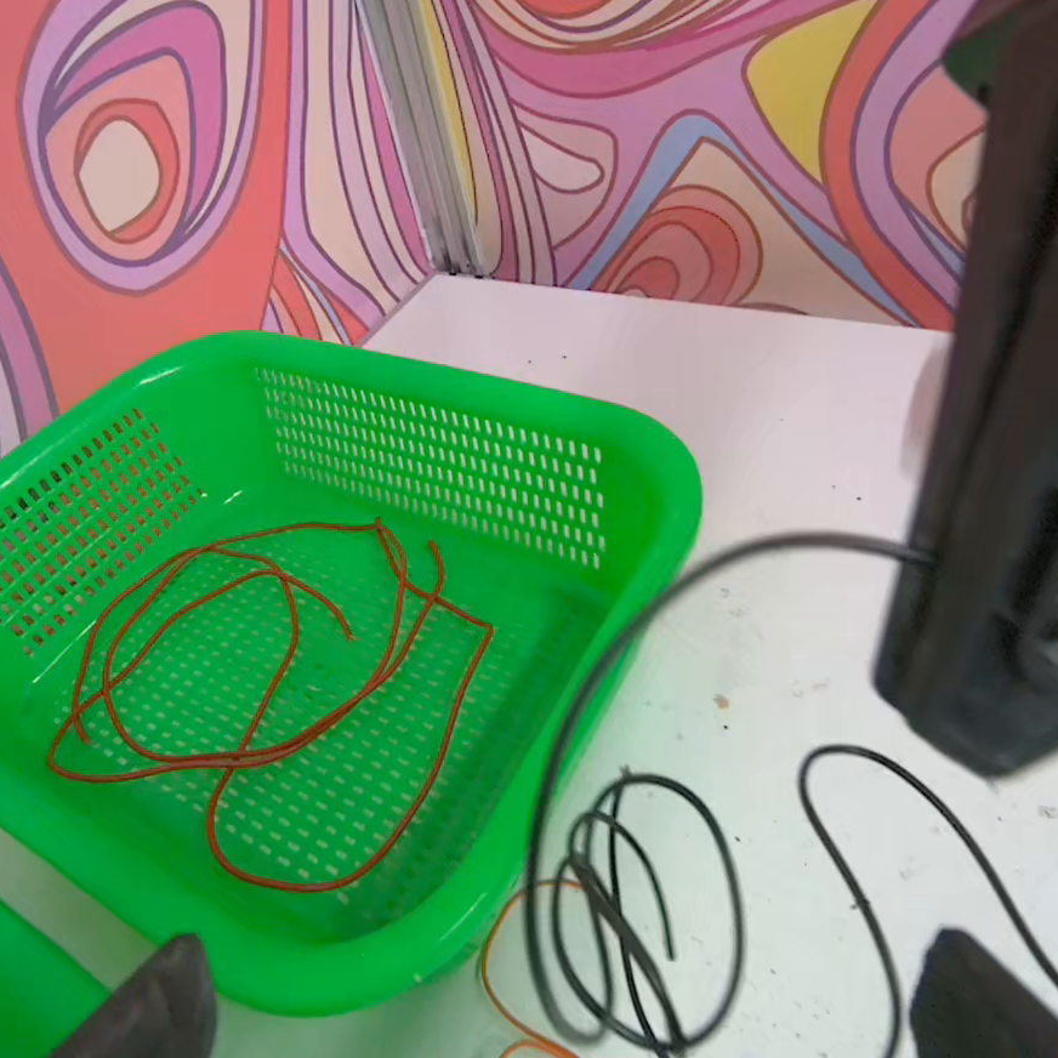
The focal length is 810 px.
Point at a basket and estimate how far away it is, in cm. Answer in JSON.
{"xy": [255, 430], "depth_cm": 52.5}
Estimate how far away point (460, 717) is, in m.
0.396
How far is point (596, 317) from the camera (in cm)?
63.8
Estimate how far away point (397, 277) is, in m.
0.747
